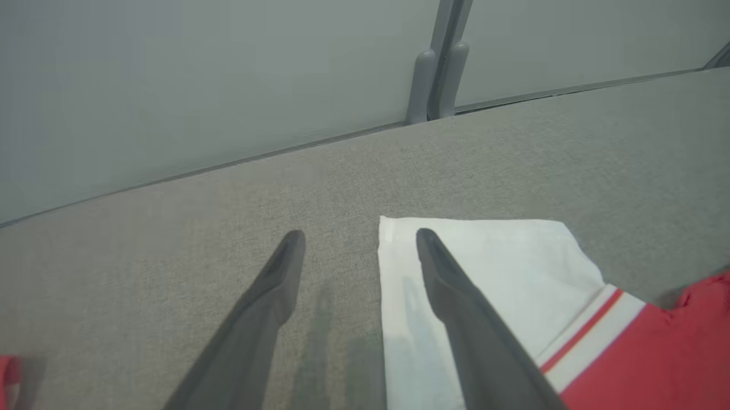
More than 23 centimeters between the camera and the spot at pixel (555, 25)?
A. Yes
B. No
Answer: A
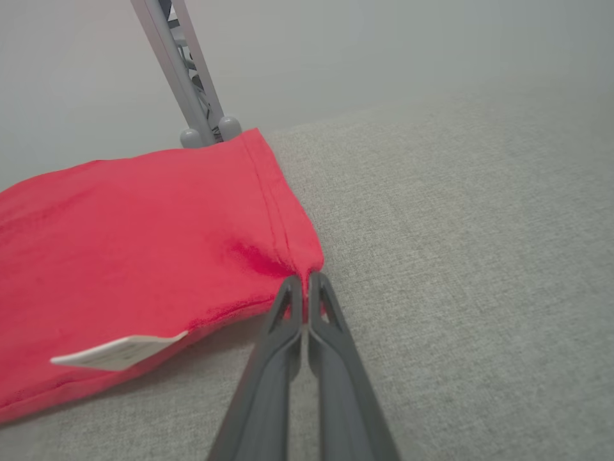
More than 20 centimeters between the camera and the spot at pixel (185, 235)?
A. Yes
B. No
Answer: B
